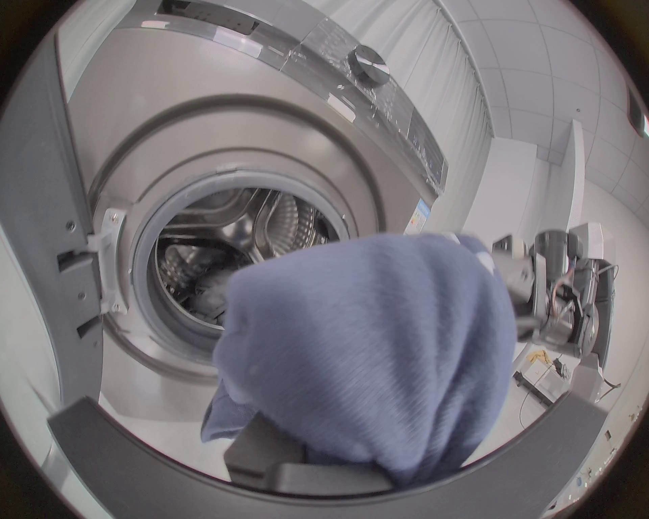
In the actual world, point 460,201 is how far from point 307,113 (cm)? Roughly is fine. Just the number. 220
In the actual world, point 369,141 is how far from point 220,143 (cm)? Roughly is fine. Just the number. 17
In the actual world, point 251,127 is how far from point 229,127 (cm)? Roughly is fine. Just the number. 2
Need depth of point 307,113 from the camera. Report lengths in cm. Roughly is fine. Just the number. 15
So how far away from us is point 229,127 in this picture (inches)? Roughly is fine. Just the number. 5
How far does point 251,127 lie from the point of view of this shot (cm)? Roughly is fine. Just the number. 14
